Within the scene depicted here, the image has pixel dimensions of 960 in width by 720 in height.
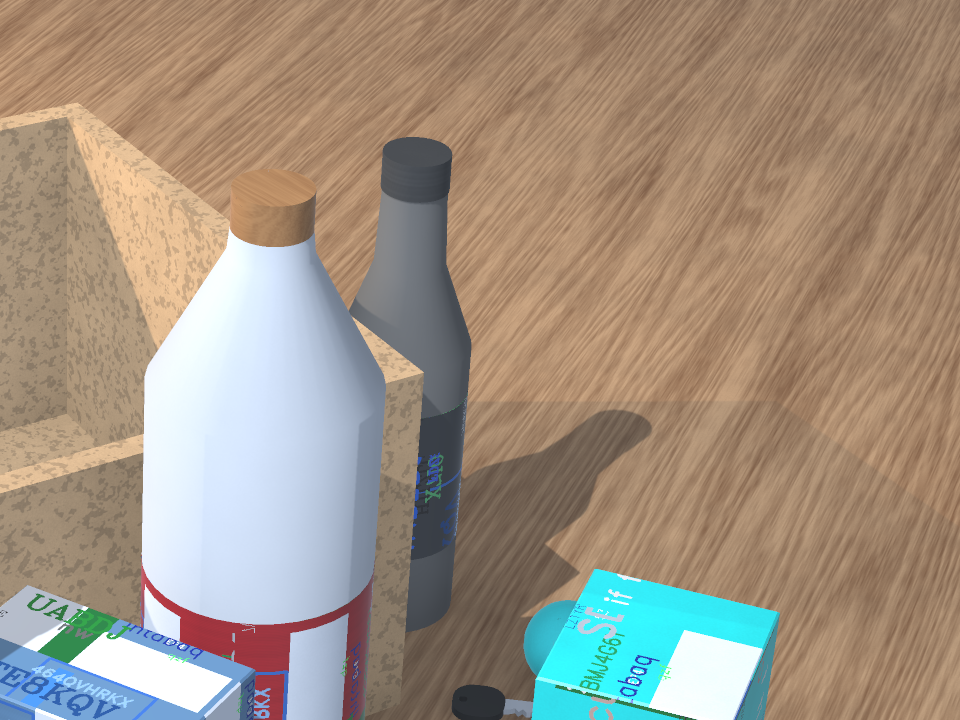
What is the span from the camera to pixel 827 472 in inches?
57.26

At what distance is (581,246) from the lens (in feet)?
5.441

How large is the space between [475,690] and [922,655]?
216 mm

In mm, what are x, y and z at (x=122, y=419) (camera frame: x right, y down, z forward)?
(-176, 29, 1392)

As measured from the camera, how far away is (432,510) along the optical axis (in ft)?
4.181

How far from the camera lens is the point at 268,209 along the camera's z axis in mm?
980

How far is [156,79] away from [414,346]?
642 mm

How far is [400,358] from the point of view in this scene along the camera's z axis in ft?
3.870

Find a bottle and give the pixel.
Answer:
(266, 465)

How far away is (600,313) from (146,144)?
0.329 meters

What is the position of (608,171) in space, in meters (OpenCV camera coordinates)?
(0.080, -0.117, 1.751)

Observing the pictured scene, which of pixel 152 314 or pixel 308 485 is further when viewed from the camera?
pixel 152 314

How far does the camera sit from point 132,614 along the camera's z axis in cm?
113.5

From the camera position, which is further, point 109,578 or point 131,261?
point 131,261

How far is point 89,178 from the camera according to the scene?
53.49 inches

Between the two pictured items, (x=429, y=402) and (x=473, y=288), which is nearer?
(x=429, y=402)

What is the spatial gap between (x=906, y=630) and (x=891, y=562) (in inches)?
2.29

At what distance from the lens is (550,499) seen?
1.412 metres
